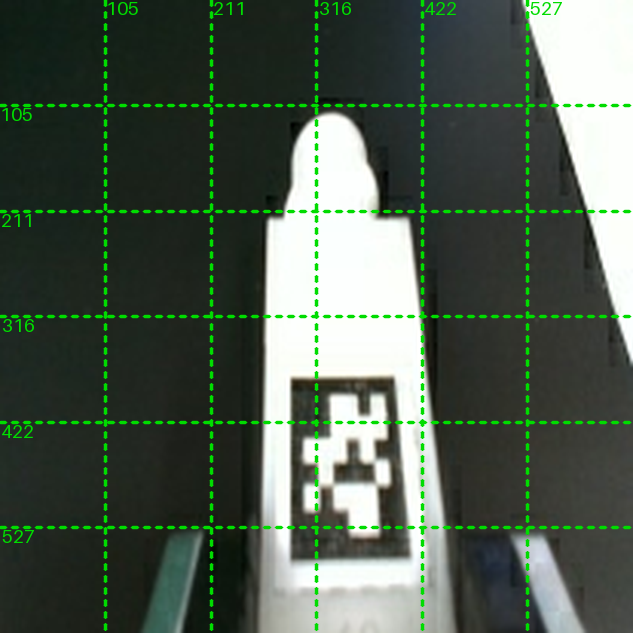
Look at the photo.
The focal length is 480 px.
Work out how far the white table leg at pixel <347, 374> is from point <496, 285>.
A straight line from the white table leg at pixel <347, 374> to point <496, 285> would be 7.0 cm long.
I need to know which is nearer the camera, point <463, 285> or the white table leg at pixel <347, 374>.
Comparing how far point <463, 285> and the white table leg at pixel <347, 374> are from the camera, the nearer is the white table leg at pixel <347, 374>.
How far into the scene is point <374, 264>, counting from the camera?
Measured from the camera, point <374, 264> is 8.7 cm away.
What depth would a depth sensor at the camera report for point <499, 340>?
Looking through the camera, point <499, 340> is about 13.4 cm away.
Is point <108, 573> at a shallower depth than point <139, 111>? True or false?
true
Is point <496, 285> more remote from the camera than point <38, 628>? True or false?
true
